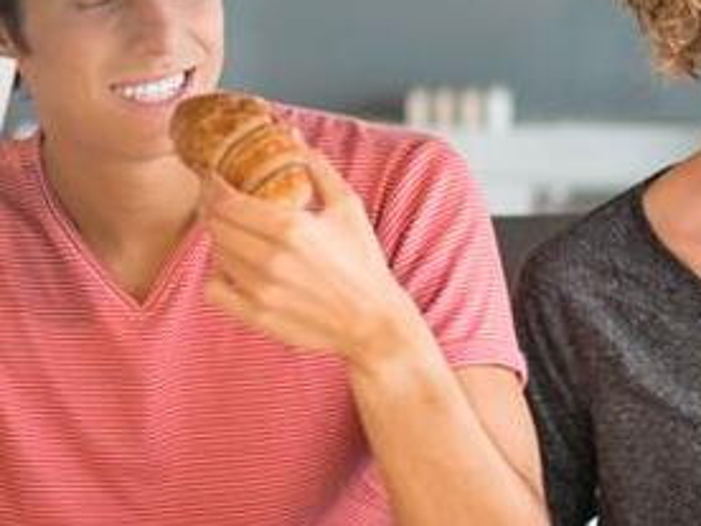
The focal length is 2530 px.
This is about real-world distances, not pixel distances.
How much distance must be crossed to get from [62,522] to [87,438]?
0.06 metres

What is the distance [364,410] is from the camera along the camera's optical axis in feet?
4.80

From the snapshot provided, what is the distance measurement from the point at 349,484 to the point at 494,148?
2.08 meters

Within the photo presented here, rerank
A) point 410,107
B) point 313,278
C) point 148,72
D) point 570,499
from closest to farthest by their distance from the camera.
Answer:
point 313,278 → point 148,72 → point 570,499 → point 410,107

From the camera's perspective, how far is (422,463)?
147 centimetres

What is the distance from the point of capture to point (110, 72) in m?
1.67

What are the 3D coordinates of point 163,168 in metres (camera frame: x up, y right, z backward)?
(0.06, -0.12, -1.70)

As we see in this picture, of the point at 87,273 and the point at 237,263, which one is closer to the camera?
the point at 237,263

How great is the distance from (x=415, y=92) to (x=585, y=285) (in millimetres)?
2052

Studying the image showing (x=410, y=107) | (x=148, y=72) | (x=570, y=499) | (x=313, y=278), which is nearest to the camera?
(x=313, y=278)

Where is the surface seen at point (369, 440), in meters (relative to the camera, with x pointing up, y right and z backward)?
(-0.11, 0.01, -1.59)

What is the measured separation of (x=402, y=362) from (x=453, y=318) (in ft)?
0.55

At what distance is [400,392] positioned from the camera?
4.76 ft

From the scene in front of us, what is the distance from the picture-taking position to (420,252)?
5.42ft

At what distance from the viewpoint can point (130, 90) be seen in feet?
5.45

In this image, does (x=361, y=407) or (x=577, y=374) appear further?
(x=577, y=374)

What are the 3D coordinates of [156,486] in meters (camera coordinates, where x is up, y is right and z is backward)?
(-0.15, -0.13, -1.68)

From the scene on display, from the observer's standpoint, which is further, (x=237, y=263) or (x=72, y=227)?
(x=72, y=227)

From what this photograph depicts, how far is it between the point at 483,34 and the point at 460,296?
99.0 inches

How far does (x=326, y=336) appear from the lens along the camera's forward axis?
4.65 ft

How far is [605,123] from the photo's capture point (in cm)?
395

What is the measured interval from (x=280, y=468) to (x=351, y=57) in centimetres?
247

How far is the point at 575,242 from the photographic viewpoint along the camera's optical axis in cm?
195
